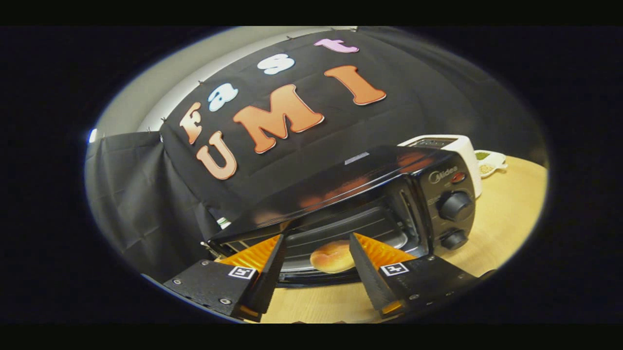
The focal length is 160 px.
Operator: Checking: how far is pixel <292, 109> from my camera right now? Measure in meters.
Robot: Depth: 0.655 m.
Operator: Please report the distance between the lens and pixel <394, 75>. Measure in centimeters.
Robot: About 52.1 cm from the camera.
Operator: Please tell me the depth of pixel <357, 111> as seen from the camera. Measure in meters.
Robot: It's 0.623 m away.
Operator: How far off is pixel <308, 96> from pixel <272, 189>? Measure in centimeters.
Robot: I'd say 56.7 cm.
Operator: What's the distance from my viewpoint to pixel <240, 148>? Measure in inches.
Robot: It's roughly 30.1 in from the lens.
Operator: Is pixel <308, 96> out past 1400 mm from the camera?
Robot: No
